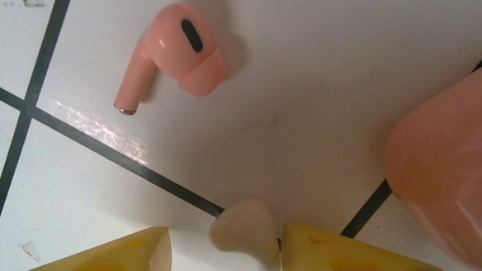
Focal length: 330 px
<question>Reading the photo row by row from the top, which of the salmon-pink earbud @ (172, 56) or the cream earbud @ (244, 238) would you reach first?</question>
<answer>the salmon-pink earbud</answer>
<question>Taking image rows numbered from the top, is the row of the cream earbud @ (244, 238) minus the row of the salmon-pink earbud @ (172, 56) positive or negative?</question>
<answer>positive</answer>
